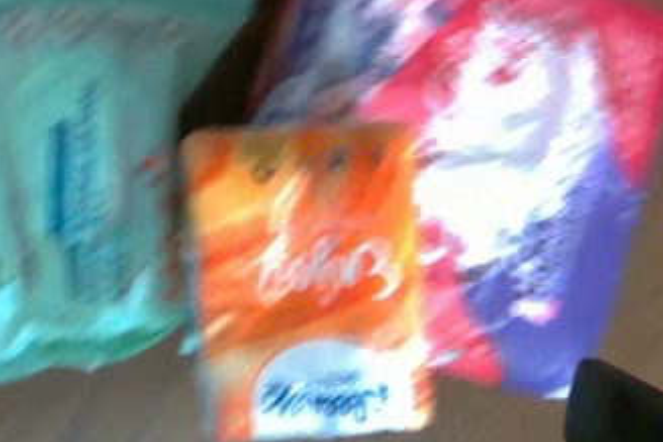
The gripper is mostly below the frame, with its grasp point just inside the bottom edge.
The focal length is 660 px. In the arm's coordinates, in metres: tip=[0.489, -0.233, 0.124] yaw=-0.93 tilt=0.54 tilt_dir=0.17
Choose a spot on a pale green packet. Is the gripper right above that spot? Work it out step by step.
Pale green packet: at (102, 35)
Going straight down, the gripper lands at: (149, 328)
Offset right in the picture ≈ -0.015 m
Offset up in the picture ≈ 0.082 m
Picture right, in the arm's axes = (cos(yaw), sin(yaw)) = (cos(-0.93), sin(-0.93)) = (0.598, -0.802)
Picture up, in the arm's axes = (-sin(yaw), cos(yaw)) = (0.802, 0.598)
Move = offset right × picture right + offset up × picture up = -0.015 × (0.598, -0.802) + 0.082 × (0.802, 0.598) = (0.057, 0.061) m
Target = tip + move = (0.489, -0.233) + (0.057, 0.061) = (0.546, -0.172) m
Length of the move = √(0.057² + 0.061²) = 0.083 m
Lined up (within 0.02 m)? 0.083 ≥ 0.02, so no
